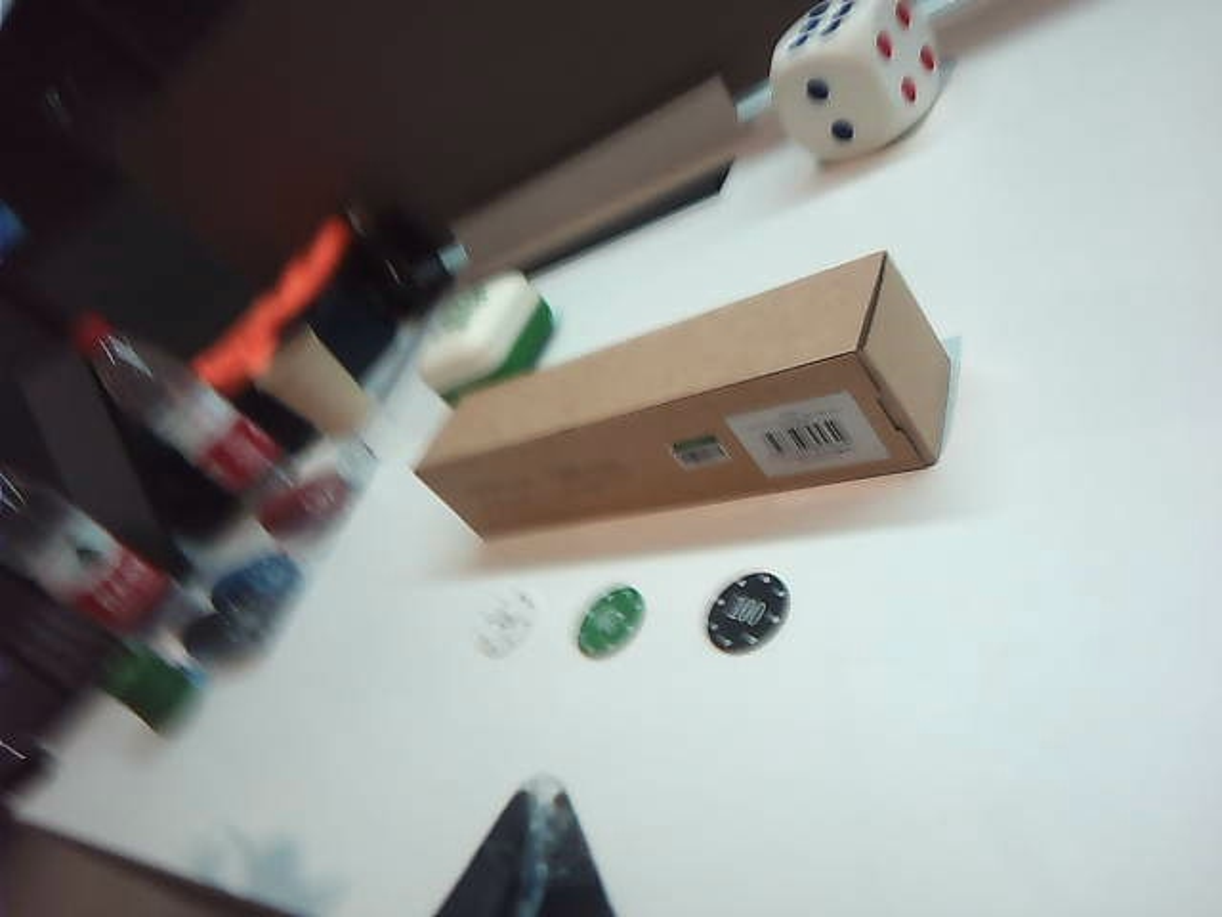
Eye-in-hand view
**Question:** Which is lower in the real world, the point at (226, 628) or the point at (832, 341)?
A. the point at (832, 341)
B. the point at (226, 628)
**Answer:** B

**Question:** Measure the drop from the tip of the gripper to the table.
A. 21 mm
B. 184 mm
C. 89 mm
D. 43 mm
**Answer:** B

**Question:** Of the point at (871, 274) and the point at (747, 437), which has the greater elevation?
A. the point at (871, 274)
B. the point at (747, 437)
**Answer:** A

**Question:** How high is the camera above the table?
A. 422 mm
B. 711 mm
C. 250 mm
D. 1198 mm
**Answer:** C

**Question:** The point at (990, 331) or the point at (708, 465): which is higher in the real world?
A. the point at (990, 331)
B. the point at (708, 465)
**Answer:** B

